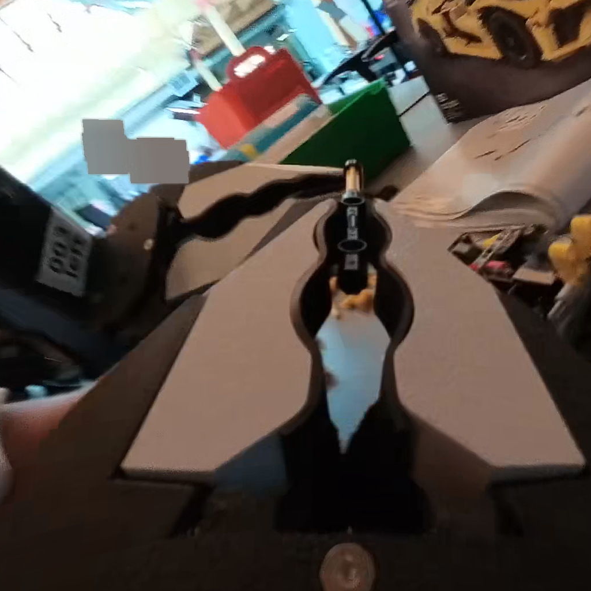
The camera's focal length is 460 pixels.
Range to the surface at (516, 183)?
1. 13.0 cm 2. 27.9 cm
2
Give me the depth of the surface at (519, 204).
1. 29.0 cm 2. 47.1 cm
1
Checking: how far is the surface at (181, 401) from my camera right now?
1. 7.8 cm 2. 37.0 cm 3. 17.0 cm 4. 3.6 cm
1
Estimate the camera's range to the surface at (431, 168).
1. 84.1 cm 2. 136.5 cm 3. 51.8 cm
3
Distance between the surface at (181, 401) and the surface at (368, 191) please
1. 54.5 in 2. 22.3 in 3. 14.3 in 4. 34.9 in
2
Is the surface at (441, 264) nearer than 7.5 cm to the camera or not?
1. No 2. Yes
1
